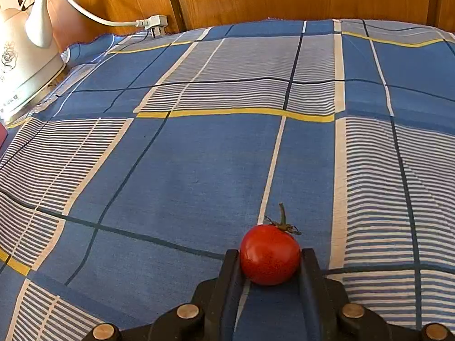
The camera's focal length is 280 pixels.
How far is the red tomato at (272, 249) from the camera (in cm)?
11.7
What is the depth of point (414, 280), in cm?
10.7
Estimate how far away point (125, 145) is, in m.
0.195
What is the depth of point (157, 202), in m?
0.155
